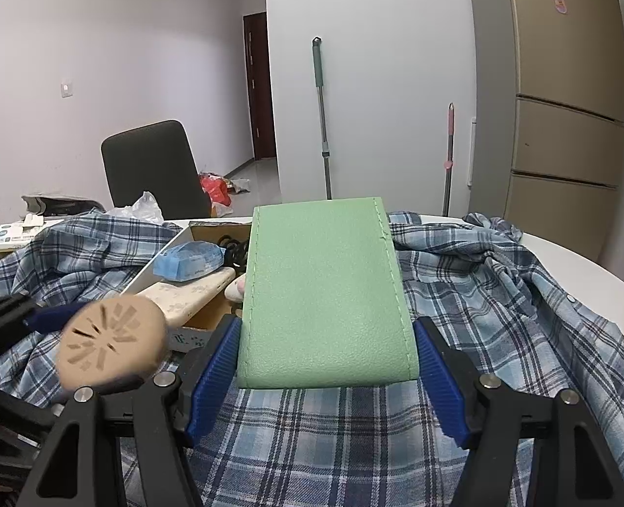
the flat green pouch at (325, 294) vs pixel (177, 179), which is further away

pixel (177, 179)

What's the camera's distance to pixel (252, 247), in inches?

about 5.6 inches

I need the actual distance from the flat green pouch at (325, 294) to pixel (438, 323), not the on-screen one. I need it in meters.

about 0.184 meters

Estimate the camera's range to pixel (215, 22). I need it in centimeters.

about 259.9 centimeters

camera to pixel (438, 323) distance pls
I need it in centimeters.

about 26.0 centimeters

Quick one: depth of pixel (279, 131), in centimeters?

about 135.3 centimeters

